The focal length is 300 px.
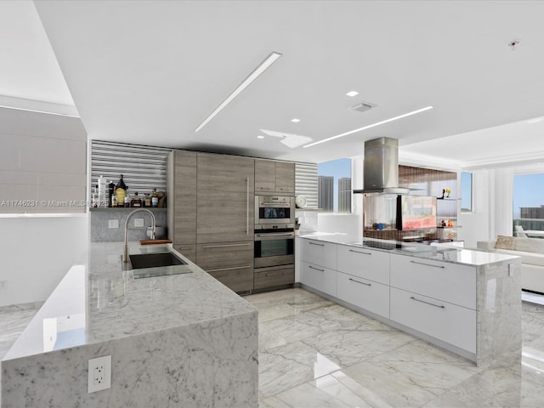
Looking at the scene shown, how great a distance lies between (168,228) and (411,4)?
3.64 m

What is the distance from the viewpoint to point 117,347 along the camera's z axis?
103 centimetres

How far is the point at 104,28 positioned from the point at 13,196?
120 inches

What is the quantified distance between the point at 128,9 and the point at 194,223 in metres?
2.89

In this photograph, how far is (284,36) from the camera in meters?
1.55

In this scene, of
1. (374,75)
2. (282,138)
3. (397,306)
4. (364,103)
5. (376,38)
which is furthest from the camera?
(282,138)

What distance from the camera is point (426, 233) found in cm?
709

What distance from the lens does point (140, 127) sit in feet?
10.9

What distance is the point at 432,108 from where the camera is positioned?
8.57 feet

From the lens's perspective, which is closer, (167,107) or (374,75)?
(374,75)

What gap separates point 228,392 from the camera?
1.24m

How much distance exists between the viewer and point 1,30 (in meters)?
2.11

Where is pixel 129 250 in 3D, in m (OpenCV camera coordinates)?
(-1.43, 0.46, 2.97)

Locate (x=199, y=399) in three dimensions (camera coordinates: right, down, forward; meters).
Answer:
(-0.29, 0.78, 1.18)

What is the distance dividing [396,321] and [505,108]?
7.49ft

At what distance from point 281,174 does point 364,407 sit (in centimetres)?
334

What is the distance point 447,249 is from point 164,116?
3.41 metres

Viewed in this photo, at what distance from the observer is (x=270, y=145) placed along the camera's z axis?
4.22 meters

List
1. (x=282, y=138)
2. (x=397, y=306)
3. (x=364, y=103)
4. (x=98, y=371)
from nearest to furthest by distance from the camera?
(x=98, y=371)
(x=364, y=103)
(x=397, y=306)
(x=282, y=138)

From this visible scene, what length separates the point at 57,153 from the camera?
147 inches

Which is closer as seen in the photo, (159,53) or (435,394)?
(159,53)

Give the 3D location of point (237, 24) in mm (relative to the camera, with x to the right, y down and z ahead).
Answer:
(-168, -878, 1448)
